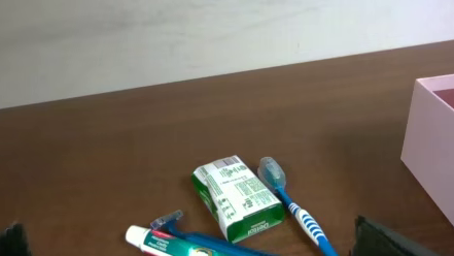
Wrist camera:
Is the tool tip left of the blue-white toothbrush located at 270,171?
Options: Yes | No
Yes
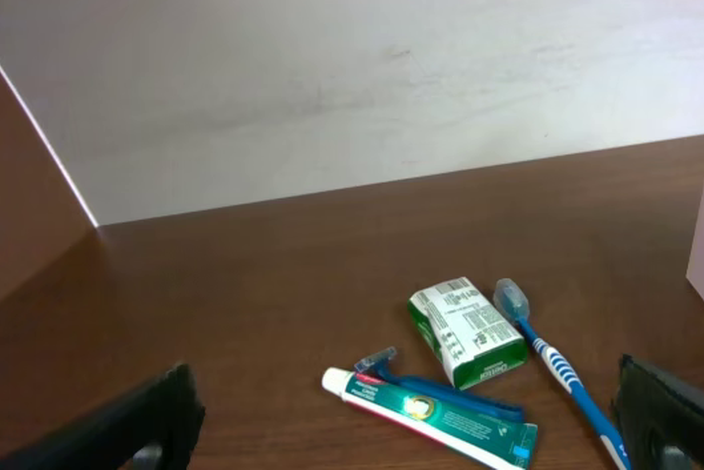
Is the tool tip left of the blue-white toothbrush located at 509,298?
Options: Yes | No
Yes
